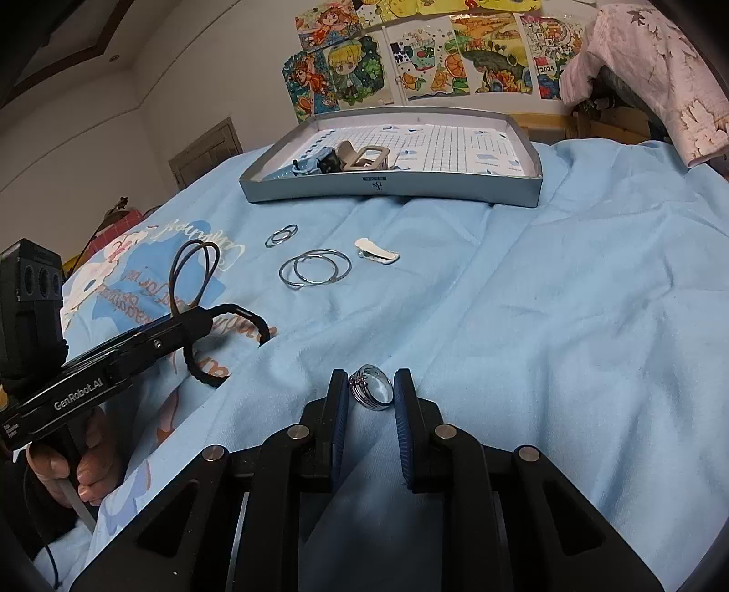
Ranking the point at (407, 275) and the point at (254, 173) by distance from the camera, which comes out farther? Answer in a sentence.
Comparing how far the point at (407, 275) and the point at (254, 173) are from the camera, the farther is the point at (254, 173).
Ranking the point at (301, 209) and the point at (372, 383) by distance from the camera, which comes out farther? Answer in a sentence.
Comparing how far the point at (301, 209) and the point at (372, 383) are from the camera, the farther is the point at (301, 209).
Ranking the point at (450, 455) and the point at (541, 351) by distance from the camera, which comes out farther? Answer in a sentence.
Comparing how far the point at (450, 455) and the point at (541, 351) are from the camera, the farther is the point at (541, 351).
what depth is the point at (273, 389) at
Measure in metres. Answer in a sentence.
From the viewpoint of this photo, the point at (273, 389) is 0.112 metres away.
